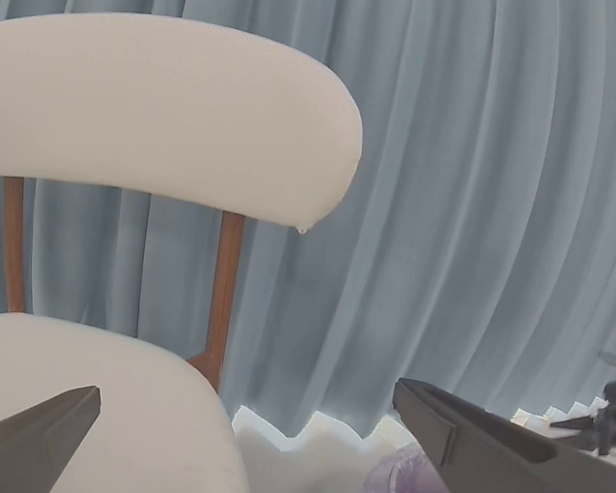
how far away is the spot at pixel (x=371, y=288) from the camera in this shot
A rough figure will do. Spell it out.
seventy-two centimetres
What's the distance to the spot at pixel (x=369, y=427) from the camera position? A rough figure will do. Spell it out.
seventy-eight centimetres
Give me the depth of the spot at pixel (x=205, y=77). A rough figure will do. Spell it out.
twenty-five centimetres
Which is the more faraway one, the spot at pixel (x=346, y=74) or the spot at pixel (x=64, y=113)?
the spot at pixel (x=346, y=74)
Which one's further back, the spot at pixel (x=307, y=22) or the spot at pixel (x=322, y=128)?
the spot at pixel (x=307, y=22)
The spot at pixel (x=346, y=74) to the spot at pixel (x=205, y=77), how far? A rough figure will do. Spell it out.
thirty-eight centimetres
